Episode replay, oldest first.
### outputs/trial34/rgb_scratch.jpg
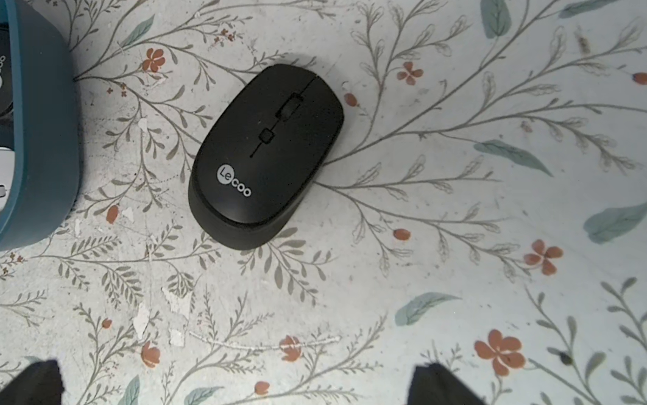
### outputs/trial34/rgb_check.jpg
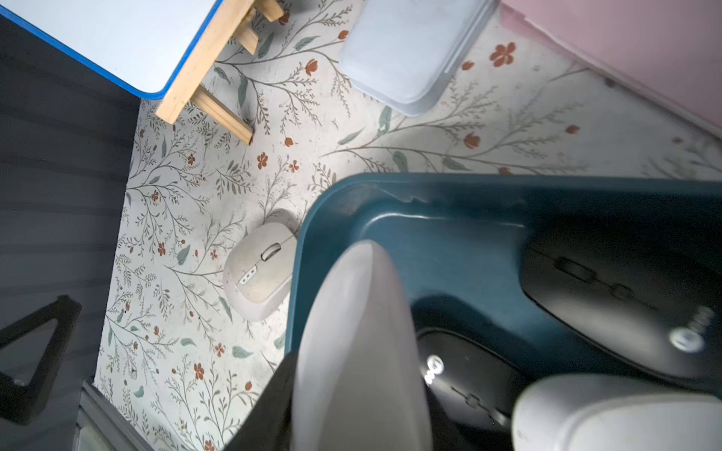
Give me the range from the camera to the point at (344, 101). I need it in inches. 9.5 inches.
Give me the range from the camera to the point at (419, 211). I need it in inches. 7.7 inches.
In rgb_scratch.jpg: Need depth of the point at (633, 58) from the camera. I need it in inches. 8.8 inches.
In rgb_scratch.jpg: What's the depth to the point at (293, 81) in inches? 8.5 inches.
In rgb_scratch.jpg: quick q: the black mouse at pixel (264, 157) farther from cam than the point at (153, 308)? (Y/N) N.
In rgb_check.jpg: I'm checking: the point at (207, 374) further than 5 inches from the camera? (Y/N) Y.
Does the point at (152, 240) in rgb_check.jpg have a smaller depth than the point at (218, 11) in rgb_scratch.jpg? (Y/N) N.
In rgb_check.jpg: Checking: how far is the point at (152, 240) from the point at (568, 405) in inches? 18.3 inches.
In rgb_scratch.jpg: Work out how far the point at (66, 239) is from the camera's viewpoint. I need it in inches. 9.3 inches.
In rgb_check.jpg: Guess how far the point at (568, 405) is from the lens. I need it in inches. 4.8 inches.
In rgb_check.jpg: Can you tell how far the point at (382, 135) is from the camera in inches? 8.7 inches.
